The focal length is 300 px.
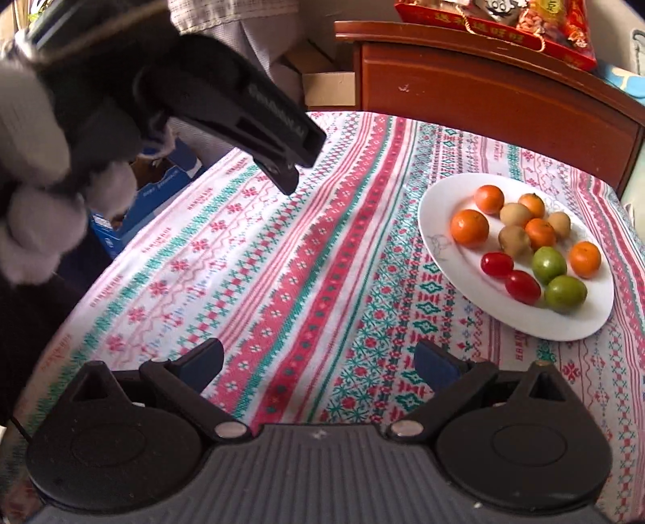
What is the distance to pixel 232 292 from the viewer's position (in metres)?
0.212

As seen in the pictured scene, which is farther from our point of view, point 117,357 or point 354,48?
point 354,48

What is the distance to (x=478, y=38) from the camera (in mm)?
240

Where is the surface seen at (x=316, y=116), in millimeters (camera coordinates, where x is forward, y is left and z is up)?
(407, 4, 233)

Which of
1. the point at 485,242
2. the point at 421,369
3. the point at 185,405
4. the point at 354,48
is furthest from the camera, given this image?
the point at 354,48

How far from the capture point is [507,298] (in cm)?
18.2

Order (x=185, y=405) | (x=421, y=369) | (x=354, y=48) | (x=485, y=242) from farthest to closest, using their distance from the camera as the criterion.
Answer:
1. (x=354, y=48)
2. (x=485, y=242)
3. (x=421, y=369)
4. (x=185, y=405)

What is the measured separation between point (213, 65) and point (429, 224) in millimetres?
196

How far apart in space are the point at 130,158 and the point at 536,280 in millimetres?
276

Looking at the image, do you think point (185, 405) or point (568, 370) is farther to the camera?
point (568, 370)

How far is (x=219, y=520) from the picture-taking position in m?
0.032

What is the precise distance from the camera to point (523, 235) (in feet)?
0.646

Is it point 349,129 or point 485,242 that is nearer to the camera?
point 485,242

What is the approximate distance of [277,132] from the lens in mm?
114

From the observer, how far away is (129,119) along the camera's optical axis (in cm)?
9.7

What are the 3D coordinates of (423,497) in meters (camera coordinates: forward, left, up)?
(0.037, -0.017, -0.038)

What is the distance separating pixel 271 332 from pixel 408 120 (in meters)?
0.336

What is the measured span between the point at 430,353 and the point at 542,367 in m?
0.049

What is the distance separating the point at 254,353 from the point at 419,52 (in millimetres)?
395

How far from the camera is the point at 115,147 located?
9.7cm

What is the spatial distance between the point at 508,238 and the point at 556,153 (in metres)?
0.253

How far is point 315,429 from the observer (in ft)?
0.188

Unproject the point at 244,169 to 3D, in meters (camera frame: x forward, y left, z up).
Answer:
(0.339, 0.090, 0.124)
